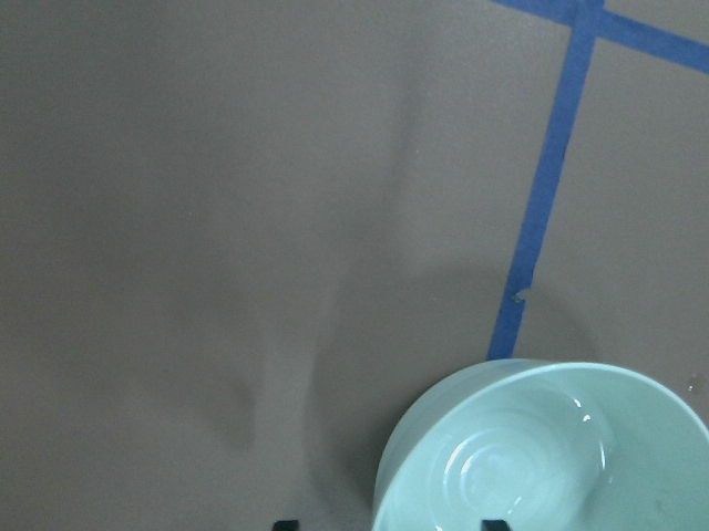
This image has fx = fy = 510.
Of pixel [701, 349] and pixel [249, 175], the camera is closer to pixel [249, 175].
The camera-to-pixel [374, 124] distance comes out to 0.185 m.
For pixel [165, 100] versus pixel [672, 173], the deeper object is pixel [672, 173].
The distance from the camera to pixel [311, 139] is 0.182 m.
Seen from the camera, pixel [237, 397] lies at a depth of 0.188 m.
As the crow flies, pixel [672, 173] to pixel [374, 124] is 0.122 m.
